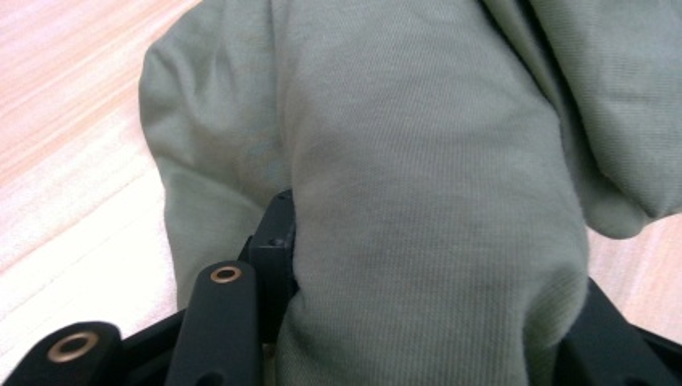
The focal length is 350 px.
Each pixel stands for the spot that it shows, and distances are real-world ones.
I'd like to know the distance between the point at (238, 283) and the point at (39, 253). 10.4 cm
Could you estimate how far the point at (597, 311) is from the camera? 6.5 cm
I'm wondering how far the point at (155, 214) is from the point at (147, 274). 2.3 cm
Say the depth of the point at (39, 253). 12.7 cm
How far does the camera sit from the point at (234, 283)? 7.3 cm
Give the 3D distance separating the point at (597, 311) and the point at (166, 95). 15.4 cm
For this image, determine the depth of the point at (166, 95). 14.1 cm
